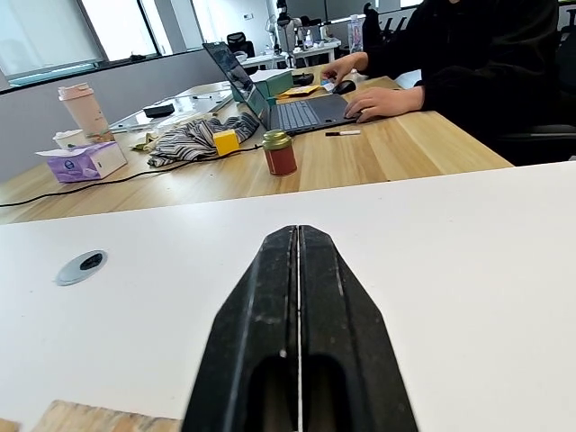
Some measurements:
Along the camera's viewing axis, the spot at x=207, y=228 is 37.5 centimeters out.
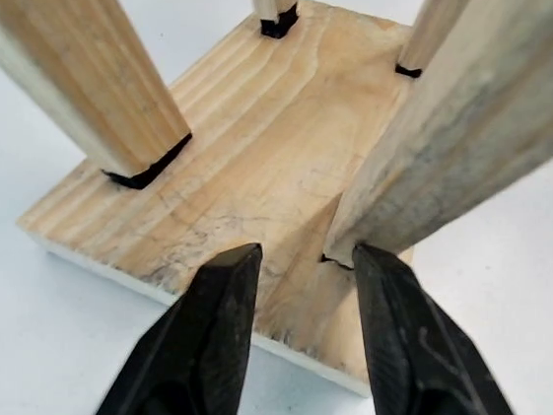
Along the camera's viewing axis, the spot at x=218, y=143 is 15.3 centimeters out.
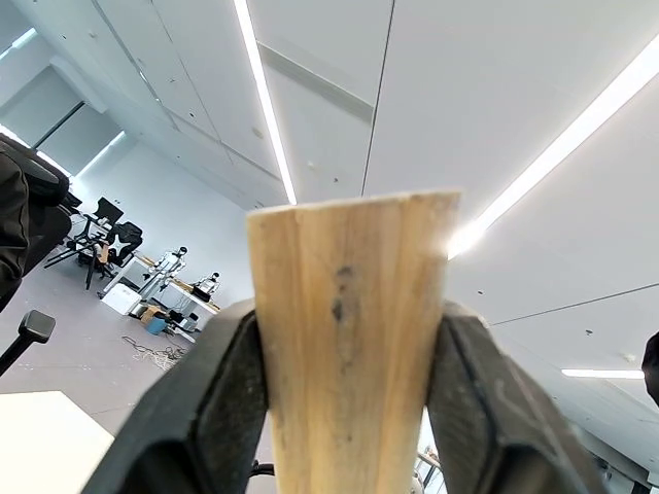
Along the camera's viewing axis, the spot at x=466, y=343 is 6.7 centimeters out.
